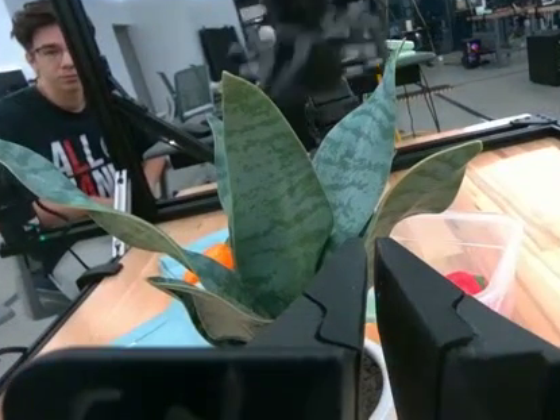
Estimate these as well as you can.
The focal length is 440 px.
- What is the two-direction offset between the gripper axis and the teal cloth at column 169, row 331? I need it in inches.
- Go 6.9 inches to the left and 9.6 inches down.
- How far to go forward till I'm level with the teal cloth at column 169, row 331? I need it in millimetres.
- Roughly 264 millimetres.
